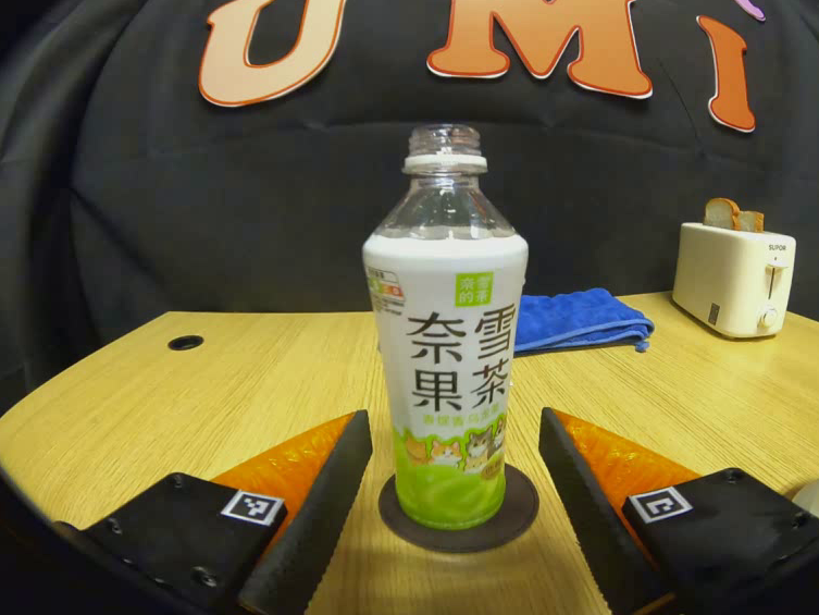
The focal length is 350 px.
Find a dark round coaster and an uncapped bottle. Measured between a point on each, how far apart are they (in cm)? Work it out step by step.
Dark round coaster: pixel (518, 524), depth ≈ 14.8 cm
Uncapped bottle: pixel (445, 354), depth ≈ 12.3 cm
Difference across the image ≈ 13.7 cm
Depth difference = 14.8 - 12.3 = 2.5 cm
Distance = sqrt(difference across the image^2 + depth difference^2) = sqrt(13.7^2 + 2.5^2) = 13.9 cm
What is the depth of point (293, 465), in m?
0.10
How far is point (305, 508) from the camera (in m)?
0.07
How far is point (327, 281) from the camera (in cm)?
49.8
